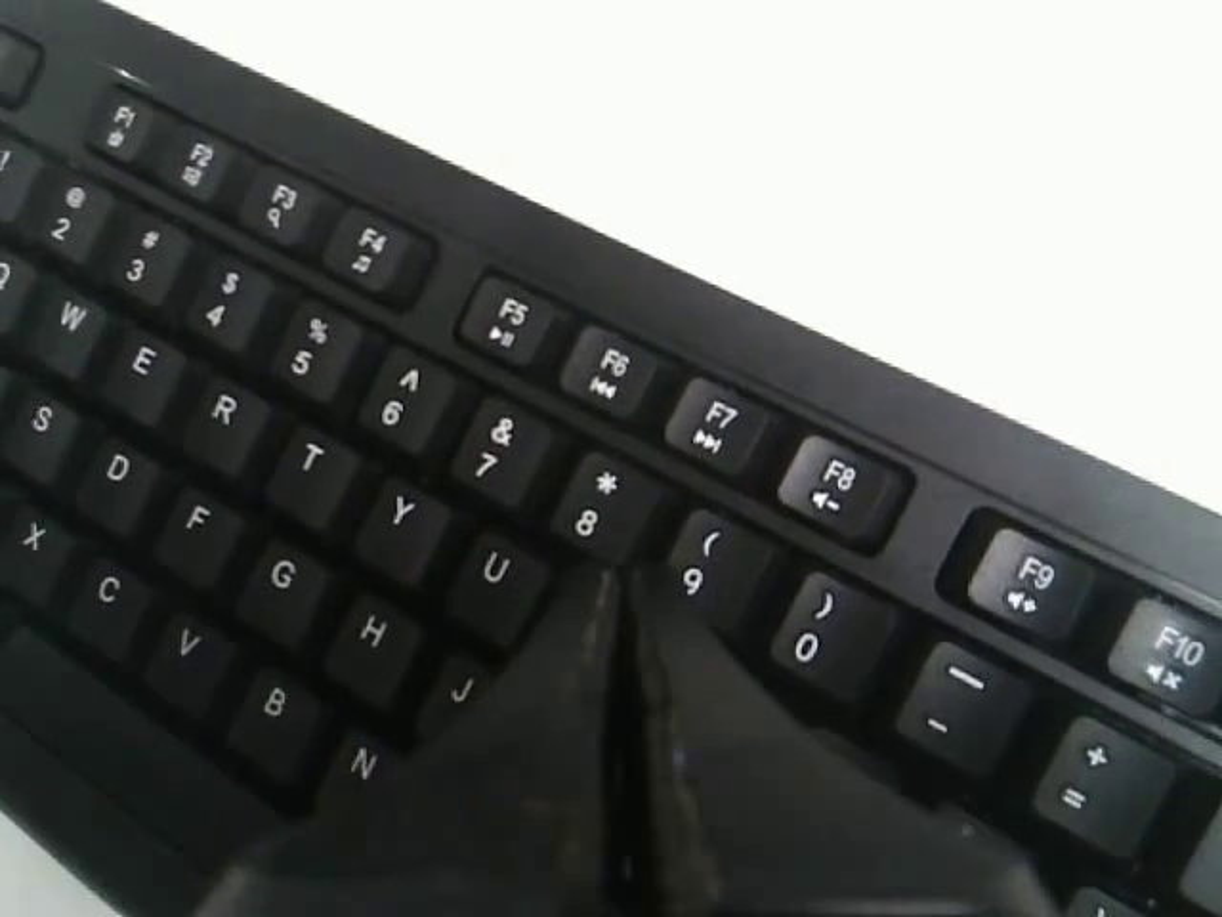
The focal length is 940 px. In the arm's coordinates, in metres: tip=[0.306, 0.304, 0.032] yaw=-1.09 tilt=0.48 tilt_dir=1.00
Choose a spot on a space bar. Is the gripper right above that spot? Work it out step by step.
Space bar: at (138, 765)
Spot straight below the gripper: (656, 650)
Gap right in the image ~ -0.092 m
Gap up in the image ~ -0.025 m
Image right, in the arm's axes = (cos(yaw), sin(yaw)) = (cos(-1.09), sin(-1.09)) = (0.462, -0.887)
Image up, in the arm's axes = (-sin(yaw), cos(yaw)) = (0.887, 0.462)
Move = gap right * image right + gap up * image up = -0.092 * (0.462, -0.887) + (-0.025) * (0.887, 0.462) = (-0.065, 0.070) m
Target = tip + move = (0.306, 0.304) + (-0.065, 0.070) = (0.241, 0.374) m
Length of the move = sqrt((-0.065)**2 + 0.070**2) = 0.096 m
Lined up (within 0.02 m)? 0.096 >= 0.02, so no
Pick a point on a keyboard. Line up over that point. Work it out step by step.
Keyboard: at (333, 392)
Spot straight below the gripper: (656, 650)
Gap right in the image ~ -0.057 m
Gap up in the image ~ 0.040 m
Image right, in the arm's axes = (cos(yaw), sin(yaw)) = (cos(-1.09), sin(-1.09)) = (0.462, -0.887)
Image up, in the arm's axes = (-sin(yaw), cos(yaw)) = (0.887, 0.462)
Move = gap right * image right + gap up * image up = -0.057 * (0.462, -0.887) + 0.040 * (0.887, 0.462) = (0.009, 0.069) m
Target = tip + move = (0.306, 0.304) + (0.009, 0.069) = (0.315, 0.373) m
Length of the move = sqrt(0.009**2 + 0.069**2) = 0.070 m
Lined up before moving (within 0.02 m)? 0.070 >= 0.02, so no
